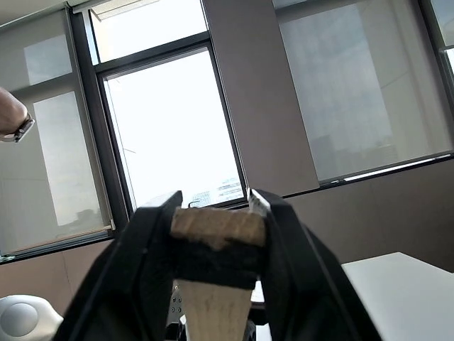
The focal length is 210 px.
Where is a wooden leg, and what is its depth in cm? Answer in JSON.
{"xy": [211, 312], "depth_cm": 9.4}
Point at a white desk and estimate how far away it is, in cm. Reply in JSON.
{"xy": [400, 273], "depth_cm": 64.0}
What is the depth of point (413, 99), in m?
1.47
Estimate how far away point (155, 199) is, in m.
0.08
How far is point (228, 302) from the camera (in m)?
0.09
